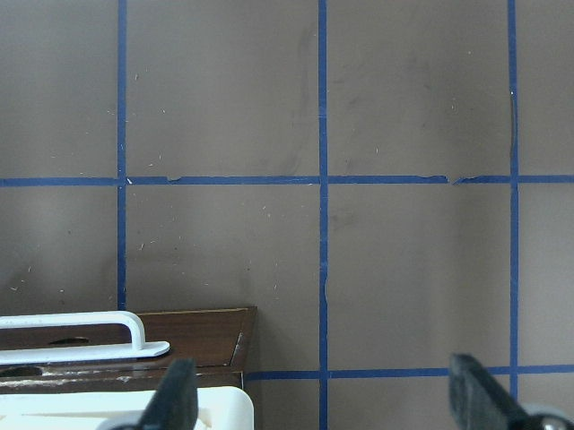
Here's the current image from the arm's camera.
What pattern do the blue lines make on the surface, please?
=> A grid of rectangles
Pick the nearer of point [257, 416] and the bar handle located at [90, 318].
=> The bar handle located at [90, 318].
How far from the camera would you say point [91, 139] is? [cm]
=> Approx. 49.6cm.
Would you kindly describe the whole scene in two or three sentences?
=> The camera looks over a grey-brown surface divided by blue lines. At the lower left is a dark brown wooden object with a white bar-shaped handle and another white piece in front of it. Blurry grey gripper fingers are visible along the bottom edge.
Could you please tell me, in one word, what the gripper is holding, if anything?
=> Nothing
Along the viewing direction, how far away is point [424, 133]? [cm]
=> Approx. 50.9cm.
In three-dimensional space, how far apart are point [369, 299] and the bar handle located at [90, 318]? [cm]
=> Approx. 30.9cm.
